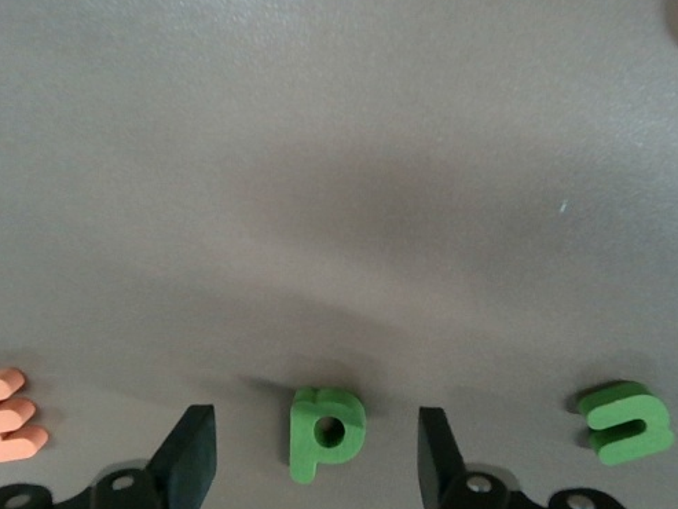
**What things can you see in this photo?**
A green letter p, a green s-shaped letter, part of an orange piece with rounded prongs, and two black gripper fingers.

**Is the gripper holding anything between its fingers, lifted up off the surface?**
No, it doesn't appear to be.

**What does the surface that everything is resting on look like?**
Plain, smooth and grey

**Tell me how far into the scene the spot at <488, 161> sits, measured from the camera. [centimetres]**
15.4

